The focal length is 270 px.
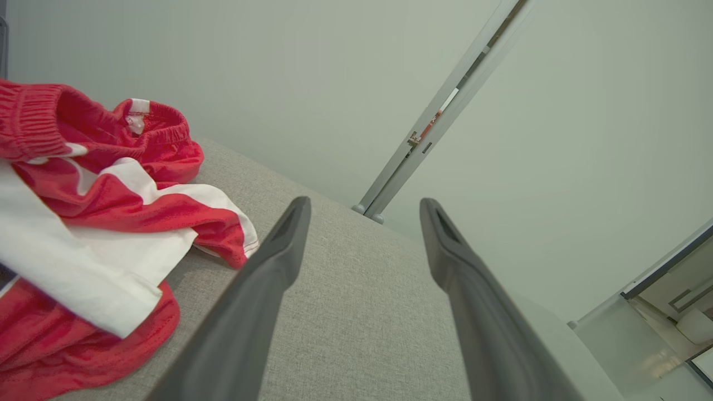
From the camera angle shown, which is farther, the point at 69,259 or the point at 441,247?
the point at 69,259

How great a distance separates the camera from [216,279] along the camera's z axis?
0.240 m

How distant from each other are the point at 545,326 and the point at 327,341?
20.89 inches

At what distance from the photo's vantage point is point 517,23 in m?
0.586

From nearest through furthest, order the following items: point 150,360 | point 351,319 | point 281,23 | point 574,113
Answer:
1. point 150,360
2. point 351,319
3. point 281,23
4. point 574,113

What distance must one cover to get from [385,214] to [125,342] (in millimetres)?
718

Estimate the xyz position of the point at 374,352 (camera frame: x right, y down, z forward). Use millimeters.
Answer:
(18, 160, 268)

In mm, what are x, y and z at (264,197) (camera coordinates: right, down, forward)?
(-125, 9, 373)

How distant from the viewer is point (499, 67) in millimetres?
642

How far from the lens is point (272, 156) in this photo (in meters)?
0.751

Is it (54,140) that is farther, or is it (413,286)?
(413,286)

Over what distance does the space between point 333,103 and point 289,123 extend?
0.126 metres

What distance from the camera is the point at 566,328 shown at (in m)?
0.614

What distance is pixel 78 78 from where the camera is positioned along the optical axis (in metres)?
0.654

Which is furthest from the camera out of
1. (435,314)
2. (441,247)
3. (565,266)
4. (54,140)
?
(565,266)

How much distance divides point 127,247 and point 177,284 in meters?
0.060

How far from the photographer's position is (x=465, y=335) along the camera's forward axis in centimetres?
6.7

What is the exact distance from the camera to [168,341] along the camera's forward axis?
0.609 feet

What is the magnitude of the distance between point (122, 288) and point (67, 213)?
53 millimetres

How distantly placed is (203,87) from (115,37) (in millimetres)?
223

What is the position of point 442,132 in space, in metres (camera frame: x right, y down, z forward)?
(0.227, -0.155, 0.717)

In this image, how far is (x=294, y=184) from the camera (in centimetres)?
45.5

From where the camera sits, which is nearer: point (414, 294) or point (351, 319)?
point (351, 319)
